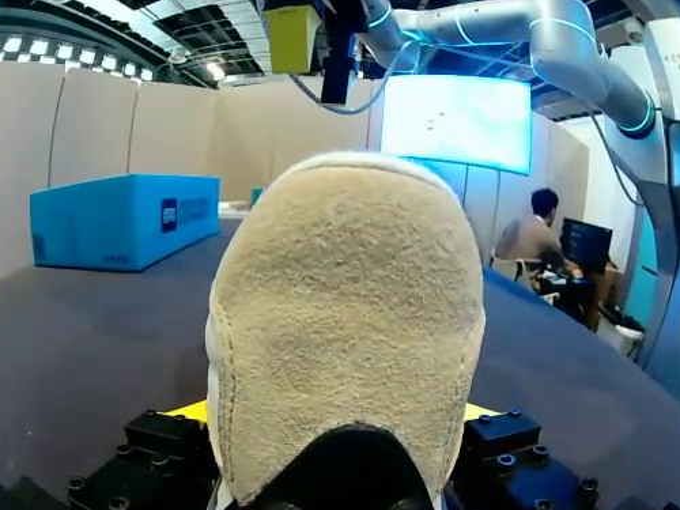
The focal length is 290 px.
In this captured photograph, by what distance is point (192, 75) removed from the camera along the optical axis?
4.08 meters

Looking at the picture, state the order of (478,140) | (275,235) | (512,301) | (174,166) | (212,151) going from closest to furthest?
(275,235), (512,301), (478,140), (174,166), (212,151)

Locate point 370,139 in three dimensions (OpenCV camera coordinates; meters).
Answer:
(0.242, -0.924, 2.155)

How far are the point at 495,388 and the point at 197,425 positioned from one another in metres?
0.20

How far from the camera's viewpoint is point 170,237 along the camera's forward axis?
17.12 inches

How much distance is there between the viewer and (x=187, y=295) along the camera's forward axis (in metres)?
0.28

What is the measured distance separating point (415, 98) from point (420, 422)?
6.995 feet

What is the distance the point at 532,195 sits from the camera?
1746 millimetres

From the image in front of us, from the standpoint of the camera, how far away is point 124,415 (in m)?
0.11

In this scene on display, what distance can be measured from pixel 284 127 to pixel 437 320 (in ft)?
8.44

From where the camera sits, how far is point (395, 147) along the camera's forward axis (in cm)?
193.9

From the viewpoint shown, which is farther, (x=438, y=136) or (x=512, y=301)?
(x=438, y=136)

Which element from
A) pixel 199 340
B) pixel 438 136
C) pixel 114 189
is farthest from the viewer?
pixel 438 136

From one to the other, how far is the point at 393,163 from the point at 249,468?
7.5cm

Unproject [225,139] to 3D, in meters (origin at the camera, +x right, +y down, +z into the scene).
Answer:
(-1.073, -1.125, 2.433)

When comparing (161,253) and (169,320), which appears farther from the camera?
(161,253)

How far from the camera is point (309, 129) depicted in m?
2.27

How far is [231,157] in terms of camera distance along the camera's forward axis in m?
2.45

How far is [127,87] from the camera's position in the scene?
164.3 centimetres

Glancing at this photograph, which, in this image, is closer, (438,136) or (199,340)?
(199,340)

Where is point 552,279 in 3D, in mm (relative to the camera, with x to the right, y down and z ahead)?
(1511, 125, 1633)

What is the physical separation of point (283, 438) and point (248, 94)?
113.54 inches

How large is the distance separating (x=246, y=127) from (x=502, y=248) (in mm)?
2351
